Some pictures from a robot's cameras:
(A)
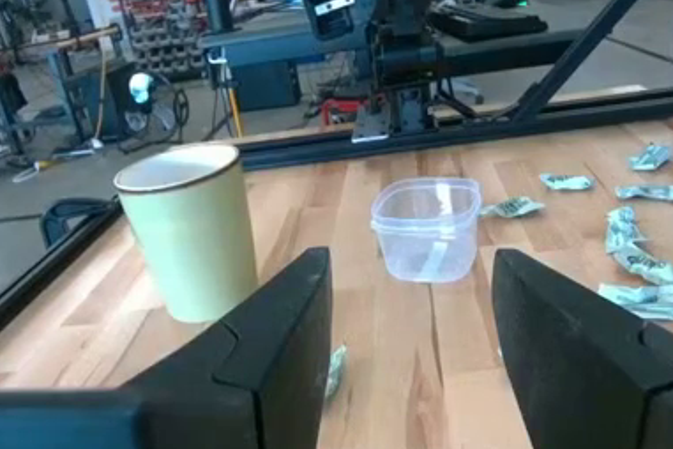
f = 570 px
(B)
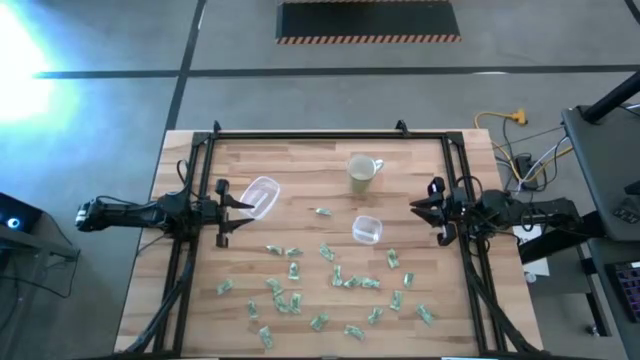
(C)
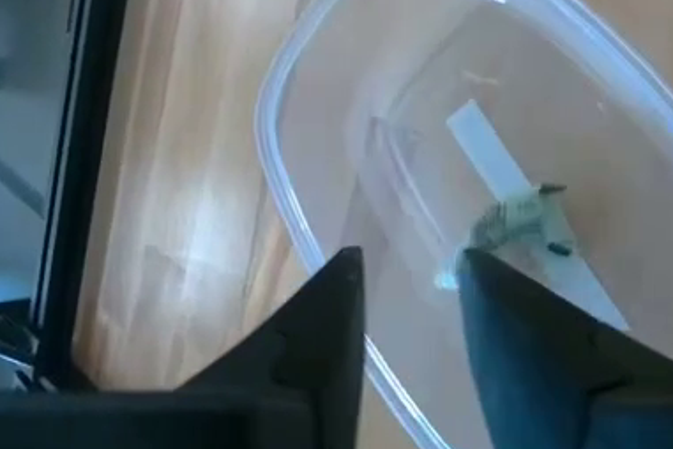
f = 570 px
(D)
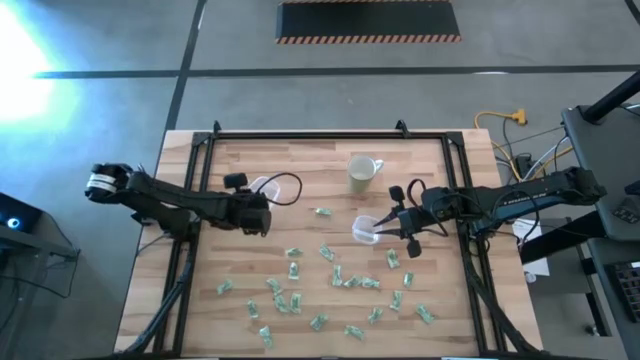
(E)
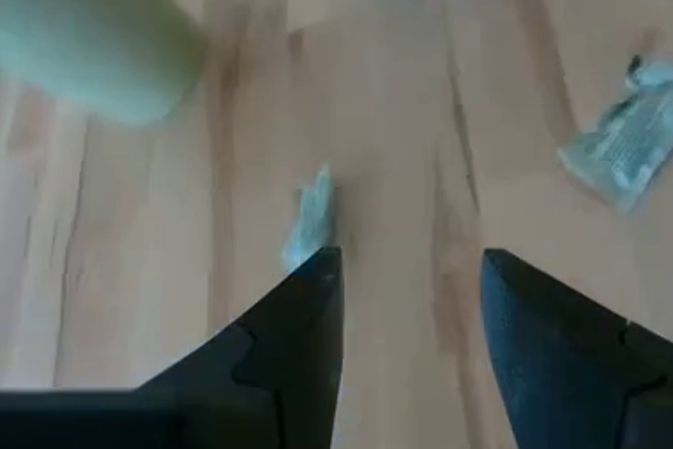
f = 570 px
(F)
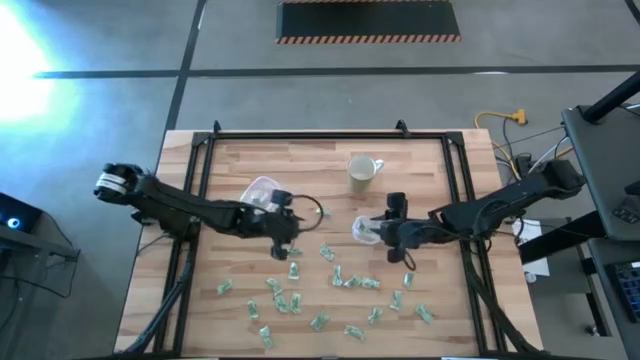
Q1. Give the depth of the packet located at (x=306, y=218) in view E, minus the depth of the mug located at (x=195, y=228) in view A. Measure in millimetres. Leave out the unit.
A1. -147

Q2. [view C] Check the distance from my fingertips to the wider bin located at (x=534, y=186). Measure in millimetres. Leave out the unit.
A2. 74

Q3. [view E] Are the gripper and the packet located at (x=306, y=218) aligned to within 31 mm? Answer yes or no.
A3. No

